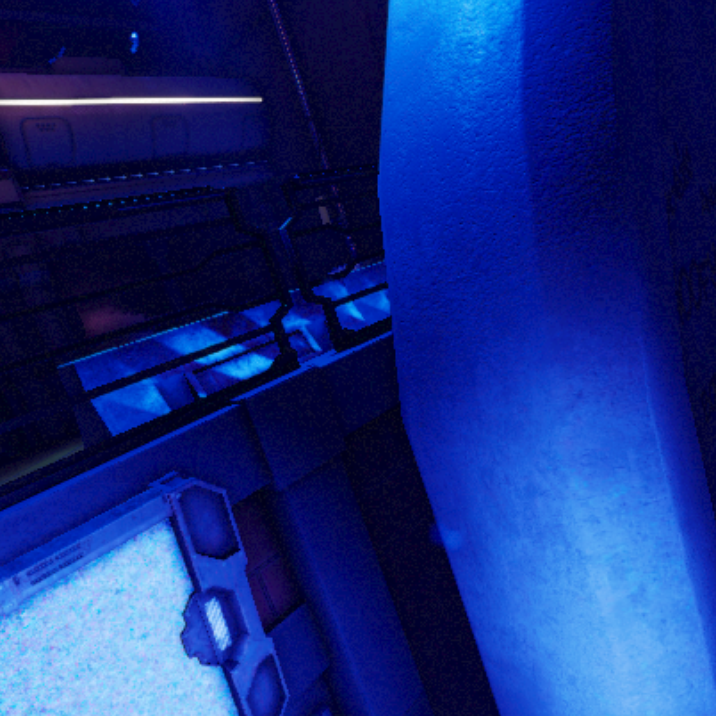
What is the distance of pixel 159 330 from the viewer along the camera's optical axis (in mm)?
9896

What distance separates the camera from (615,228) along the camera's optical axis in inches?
103

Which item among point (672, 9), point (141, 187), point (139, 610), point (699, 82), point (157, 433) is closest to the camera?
point (139, 610)

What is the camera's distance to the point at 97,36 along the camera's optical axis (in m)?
9.92

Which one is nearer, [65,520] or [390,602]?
[65,520]

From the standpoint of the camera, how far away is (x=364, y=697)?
3.63 metres

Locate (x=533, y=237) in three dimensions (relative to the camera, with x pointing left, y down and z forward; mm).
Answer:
(-815, -545, 2640)

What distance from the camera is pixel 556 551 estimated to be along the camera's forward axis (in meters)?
2.77

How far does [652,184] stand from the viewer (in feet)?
9.41

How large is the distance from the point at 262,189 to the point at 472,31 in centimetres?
861

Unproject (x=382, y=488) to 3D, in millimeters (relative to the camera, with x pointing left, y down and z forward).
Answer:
(-195, 1037, 4388)

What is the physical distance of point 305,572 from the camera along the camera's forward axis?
3588mm

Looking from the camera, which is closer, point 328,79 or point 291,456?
point 291,456

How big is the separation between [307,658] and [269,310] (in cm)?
261

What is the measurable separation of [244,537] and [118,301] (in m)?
7.03

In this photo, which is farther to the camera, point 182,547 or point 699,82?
point 699,82

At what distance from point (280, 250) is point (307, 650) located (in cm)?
872

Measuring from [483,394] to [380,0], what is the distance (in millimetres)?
7736

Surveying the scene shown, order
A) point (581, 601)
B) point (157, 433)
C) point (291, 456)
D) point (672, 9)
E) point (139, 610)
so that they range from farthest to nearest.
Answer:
1. point (672, 9)
2. point (291, 456)
3. point (157, 433)
4. point (581, 601)
5. point (139, 610)

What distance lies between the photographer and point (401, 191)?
10.6ft

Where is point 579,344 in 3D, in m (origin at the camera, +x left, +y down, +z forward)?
(-1.02, -0.05, 2.58)

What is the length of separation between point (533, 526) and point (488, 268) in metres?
1.32

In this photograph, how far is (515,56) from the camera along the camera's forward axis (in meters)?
2.77
